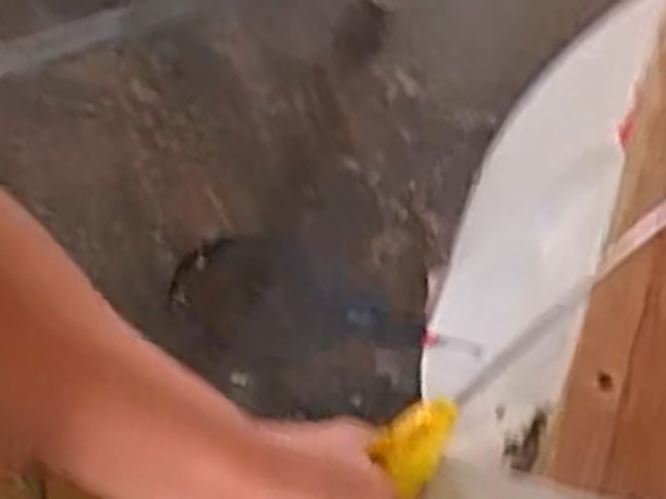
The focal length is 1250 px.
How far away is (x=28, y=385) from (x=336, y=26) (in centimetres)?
137.2

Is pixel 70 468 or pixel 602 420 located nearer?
pixel 70 468

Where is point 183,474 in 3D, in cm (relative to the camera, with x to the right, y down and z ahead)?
(-6.6, 9.9, 54.2)

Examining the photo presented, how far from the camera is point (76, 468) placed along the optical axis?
1.754 feet

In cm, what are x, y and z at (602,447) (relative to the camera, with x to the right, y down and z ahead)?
(15.3, 11.3, 72.0)

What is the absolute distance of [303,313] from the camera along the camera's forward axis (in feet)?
5.175

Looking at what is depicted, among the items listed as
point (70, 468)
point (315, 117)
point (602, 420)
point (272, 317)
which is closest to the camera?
point (70, 468)

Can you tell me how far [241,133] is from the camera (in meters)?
1.715

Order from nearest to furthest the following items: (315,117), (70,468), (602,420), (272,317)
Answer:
(70,468) → (602,420) → (272,317) → (315,117)

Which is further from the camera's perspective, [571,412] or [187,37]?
[187,37]

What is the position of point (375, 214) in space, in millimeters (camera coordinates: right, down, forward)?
(53, -44, 1589)

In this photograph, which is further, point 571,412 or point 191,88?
point 191,88

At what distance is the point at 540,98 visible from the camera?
104.1cm

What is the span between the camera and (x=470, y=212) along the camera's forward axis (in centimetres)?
107.8

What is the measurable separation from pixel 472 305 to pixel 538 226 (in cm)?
11.4

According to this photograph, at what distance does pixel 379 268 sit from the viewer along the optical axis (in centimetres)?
156.3

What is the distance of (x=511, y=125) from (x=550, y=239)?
0.332ft

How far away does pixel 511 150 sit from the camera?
1.063m

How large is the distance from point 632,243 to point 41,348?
0.368 metres

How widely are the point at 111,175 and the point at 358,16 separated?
16.45 inches

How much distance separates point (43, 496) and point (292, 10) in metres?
0.793

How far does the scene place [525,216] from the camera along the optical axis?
1.051 metres

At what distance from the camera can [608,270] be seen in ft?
2.384
